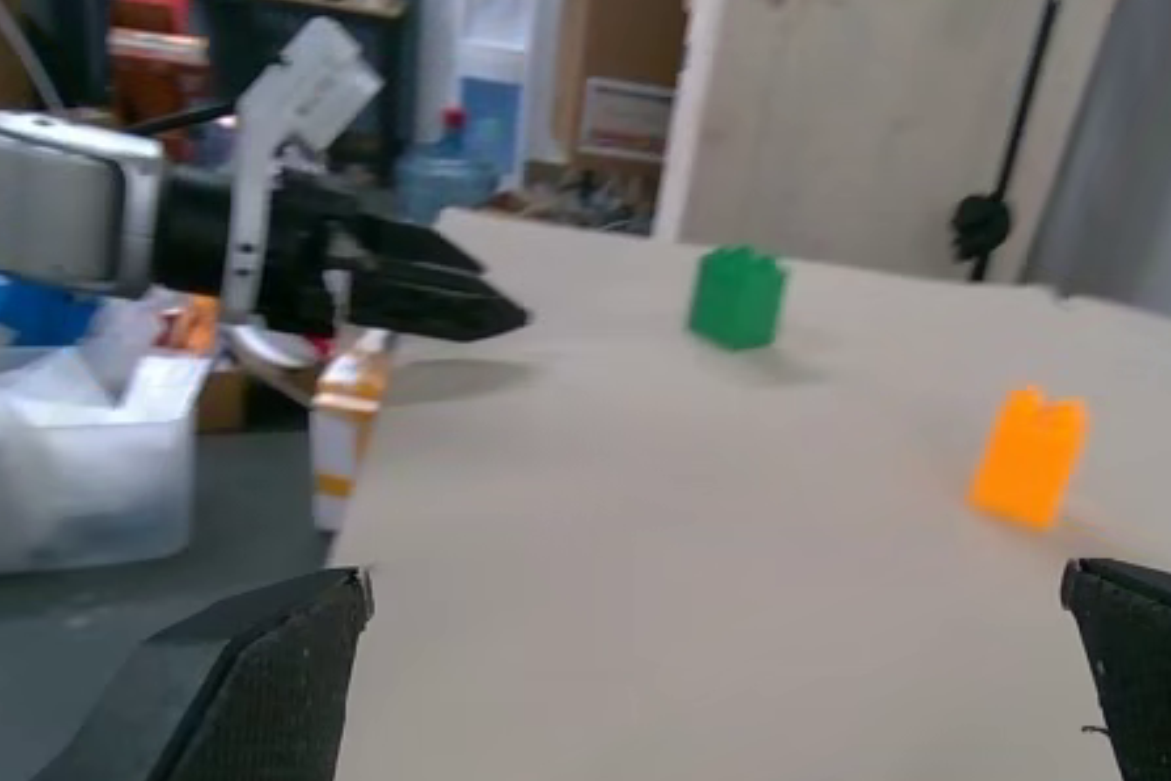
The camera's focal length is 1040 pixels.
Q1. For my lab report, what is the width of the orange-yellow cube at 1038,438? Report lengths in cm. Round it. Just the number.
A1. 3

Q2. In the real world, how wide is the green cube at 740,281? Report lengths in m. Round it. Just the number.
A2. 0.04

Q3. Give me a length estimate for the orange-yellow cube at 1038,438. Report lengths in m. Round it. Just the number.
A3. 0.04

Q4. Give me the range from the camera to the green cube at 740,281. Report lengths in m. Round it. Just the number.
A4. 0.50

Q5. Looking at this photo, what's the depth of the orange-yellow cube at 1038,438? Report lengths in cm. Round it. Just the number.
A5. 37

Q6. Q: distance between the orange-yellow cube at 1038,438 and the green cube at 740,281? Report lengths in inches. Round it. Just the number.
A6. 7

